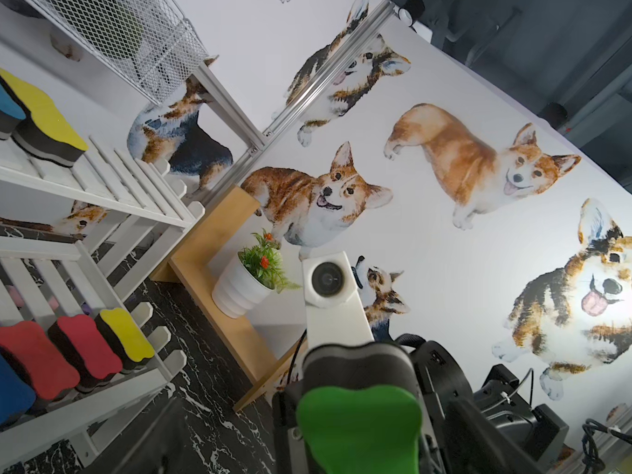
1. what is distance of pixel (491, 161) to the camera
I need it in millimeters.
769mm
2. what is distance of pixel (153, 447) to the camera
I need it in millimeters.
78mm
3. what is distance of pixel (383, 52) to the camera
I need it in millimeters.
881mm
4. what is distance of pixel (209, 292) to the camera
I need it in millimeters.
769mm
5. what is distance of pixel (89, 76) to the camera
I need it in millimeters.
496mm
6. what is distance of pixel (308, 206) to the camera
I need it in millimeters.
874mm
